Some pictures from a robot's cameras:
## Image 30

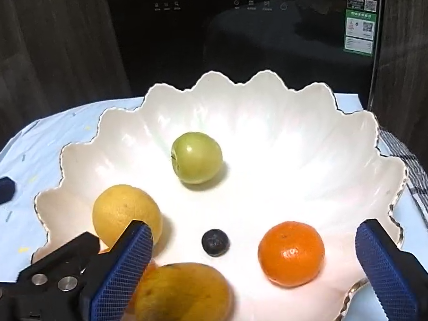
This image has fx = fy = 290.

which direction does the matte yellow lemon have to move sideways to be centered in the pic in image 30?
Right
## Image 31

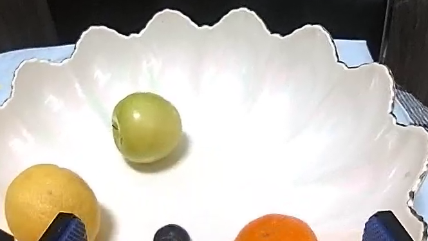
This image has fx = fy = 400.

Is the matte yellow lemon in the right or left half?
Left
